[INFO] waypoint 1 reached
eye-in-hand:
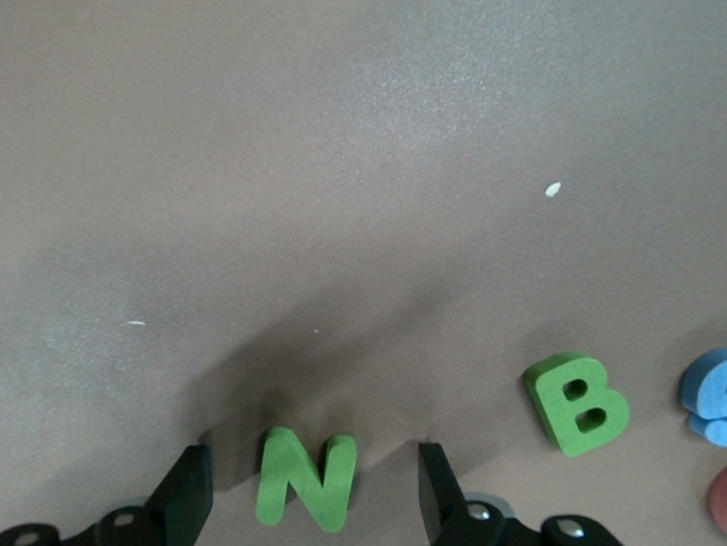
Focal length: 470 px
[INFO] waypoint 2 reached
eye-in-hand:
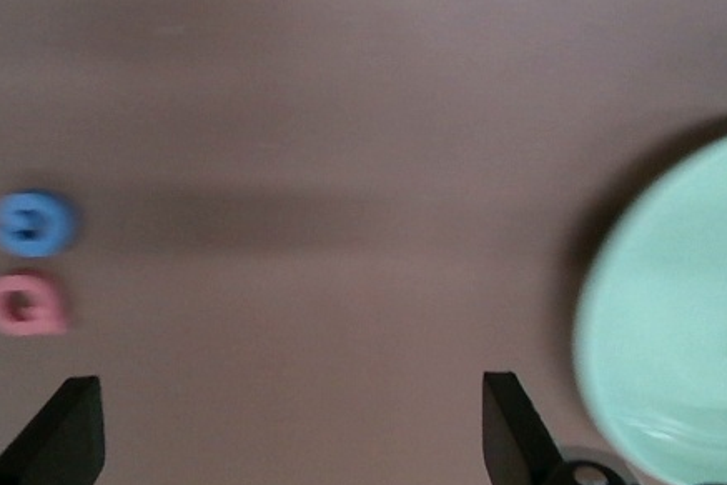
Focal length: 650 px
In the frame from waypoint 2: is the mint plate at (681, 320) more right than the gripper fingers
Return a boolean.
True
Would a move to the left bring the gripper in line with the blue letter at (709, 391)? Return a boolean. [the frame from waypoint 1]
False
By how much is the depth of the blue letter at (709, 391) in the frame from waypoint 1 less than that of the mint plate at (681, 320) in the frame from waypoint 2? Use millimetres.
169 millimetres
